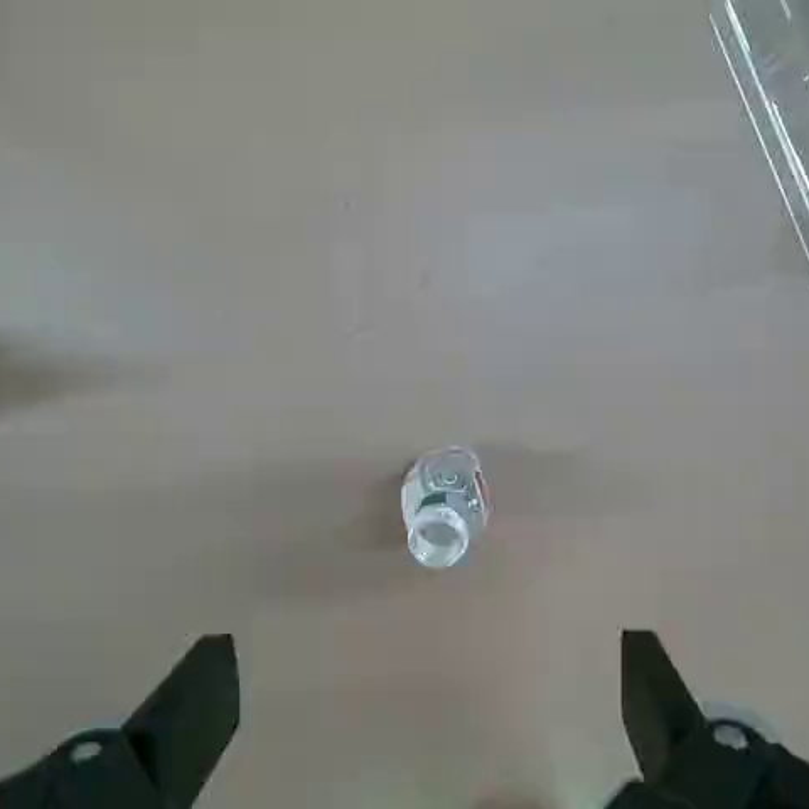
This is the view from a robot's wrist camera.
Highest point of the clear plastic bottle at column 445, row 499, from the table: 193 millimetres
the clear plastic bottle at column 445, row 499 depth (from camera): 475 millimetres
